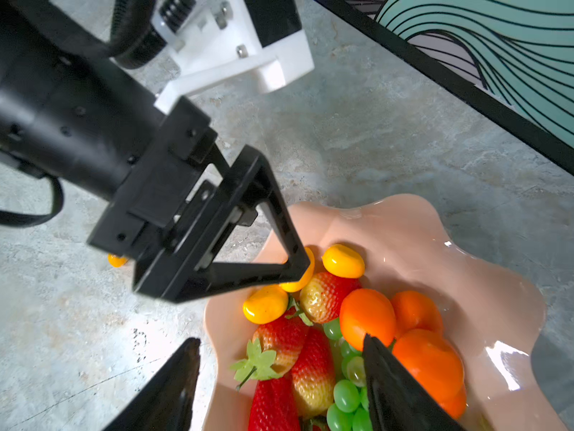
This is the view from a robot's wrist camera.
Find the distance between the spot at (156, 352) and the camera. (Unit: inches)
About 9.5 inches
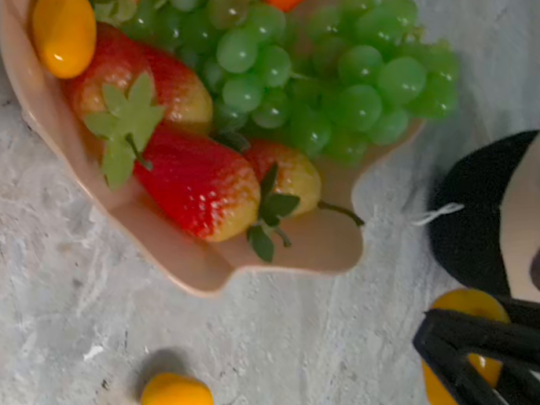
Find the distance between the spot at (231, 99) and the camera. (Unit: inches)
About 10.1 inches
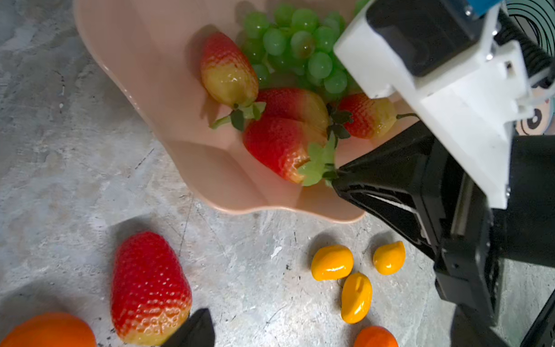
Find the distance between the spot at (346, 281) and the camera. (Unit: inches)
About 10.8 inches
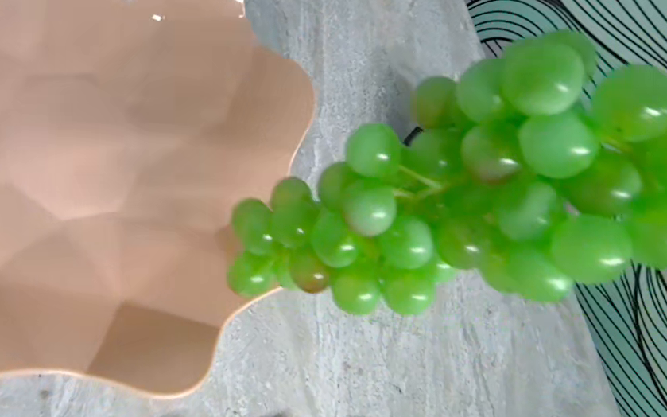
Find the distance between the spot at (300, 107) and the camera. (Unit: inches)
About 12.5 inches
